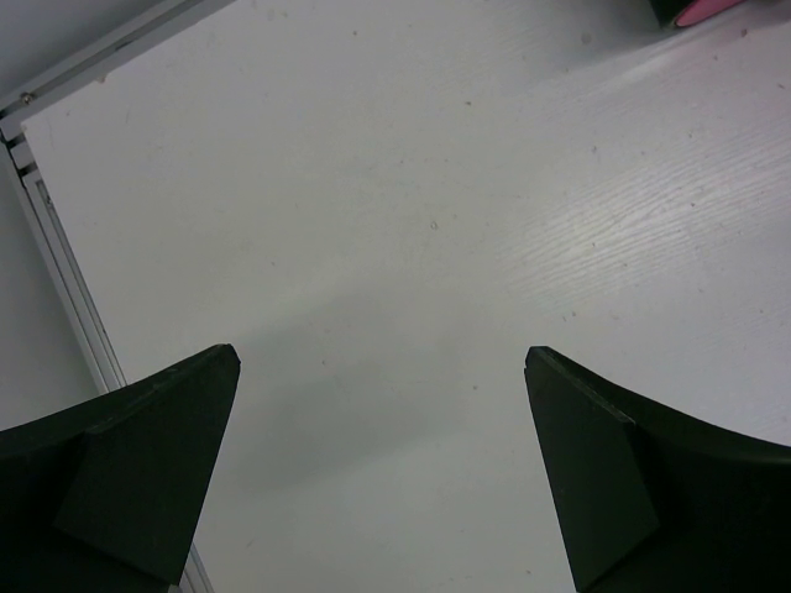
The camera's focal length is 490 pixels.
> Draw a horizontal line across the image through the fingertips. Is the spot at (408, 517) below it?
Yes.
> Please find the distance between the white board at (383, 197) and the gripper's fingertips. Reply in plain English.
The straight-line distance between the gripper tips and the white board is 257 mm.
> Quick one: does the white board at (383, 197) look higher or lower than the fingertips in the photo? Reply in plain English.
The white board at (383, 197) is higher in the photo.
